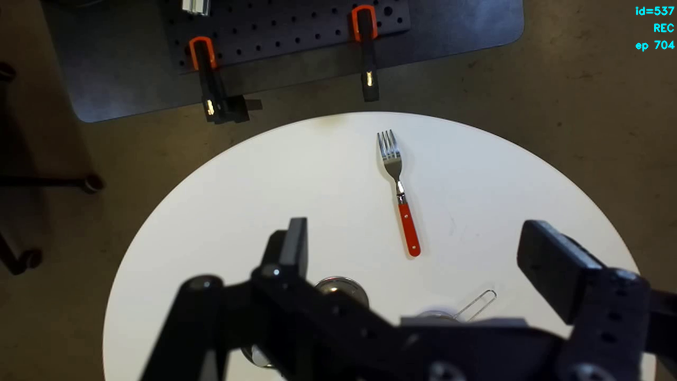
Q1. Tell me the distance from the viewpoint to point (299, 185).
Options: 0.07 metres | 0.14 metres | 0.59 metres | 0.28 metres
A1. 0.59 metres

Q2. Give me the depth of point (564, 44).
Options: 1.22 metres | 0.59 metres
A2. 1.22 metres

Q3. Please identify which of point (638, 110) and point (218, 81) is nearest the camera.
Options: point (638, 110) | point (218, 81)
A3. point (218, 81)

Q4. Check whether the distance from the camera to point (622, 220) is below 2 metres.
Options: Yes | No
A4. Yes

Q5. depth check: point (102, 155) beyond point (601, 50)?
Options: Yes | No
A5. Yes

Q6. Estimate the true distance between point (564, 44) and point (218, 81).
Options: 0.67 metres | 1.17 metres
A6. 1.17 metres

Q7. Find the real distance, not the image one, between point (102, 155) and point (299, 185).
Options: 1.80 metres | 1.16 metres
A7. 1.16 metres

